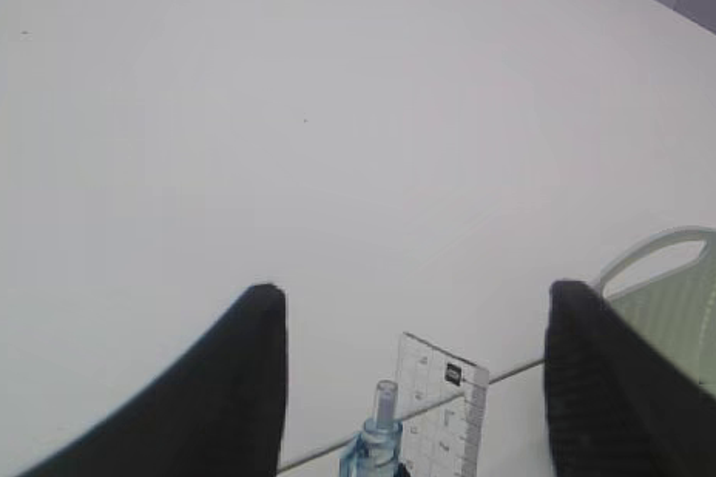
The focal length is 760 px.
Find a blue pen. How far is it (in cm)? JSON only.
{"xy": [369, 456], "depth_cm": 19.9}
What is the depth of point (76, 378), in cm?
34.7
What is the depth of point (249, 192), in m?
0.48
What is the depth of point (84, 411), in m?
0.33
